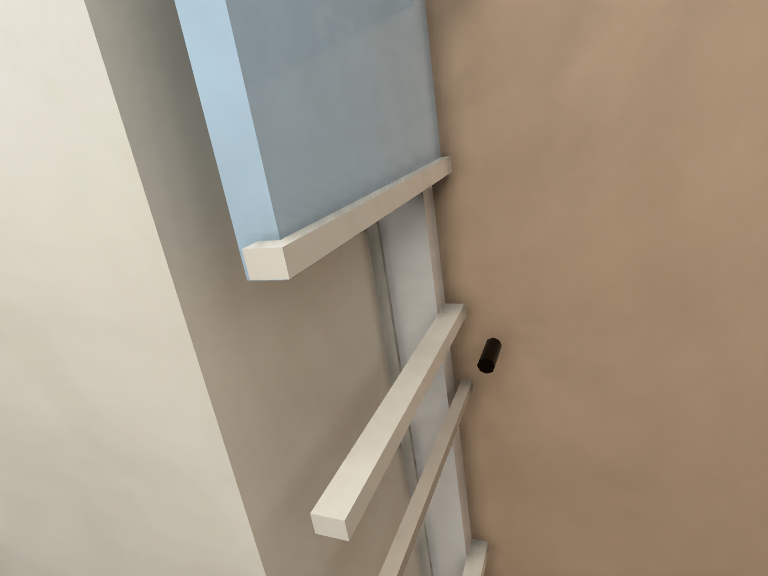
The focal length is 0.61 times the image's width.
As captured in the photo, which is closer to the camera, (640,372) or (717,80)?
(717,80)

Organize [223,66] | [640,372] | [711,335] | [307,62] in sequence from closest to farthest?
1. [223,66]
2. [307,62]
3. [711,335]
4. [640,372]

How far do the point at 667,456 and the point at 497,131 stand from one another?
23.72 inches

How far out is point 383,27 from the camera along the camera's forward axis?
1.774 feet

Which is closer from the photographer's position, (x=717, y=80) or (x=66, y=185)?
(x=66, y=185)

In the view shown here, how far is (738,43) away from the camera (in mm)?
572

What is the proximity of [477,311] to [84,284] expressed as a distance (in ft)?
1.907

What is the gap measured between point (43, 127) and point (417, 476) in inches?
32.45

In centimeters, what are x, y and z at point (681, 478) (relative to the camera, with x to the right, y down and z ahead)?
(49.9, 31.9, 80.3)

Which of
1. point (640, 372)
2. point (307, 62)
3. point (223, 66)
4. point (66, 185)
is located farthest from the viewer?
point (640, 372)

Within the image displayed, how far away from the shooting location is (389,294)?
32.16 inches

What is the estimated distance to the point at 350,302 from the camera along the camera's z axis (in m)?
0.727

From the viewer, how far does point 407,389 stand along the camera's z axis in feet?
1.976

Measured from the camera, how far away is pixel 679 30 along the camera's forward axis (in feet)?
1.929

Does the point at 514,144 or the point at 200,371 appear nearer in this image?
the point at 200,371

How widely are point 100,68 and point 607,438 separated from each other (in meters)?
0.869

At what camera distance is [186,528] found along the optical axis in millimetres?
560

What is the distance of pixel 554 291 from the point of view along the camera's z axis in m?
0.765

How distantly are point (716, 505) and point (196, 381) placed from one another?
0.854m

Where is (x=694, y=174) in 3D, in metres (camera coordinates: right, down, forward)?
(0.413, -0.151, 0.637)

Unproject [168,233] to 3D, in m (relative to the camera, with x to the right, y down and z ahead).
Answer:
(-0.185, -0.047, 0.412)

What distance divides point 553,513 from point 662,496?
7.77 inches

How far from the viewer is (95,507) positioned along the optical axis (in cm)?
62.3
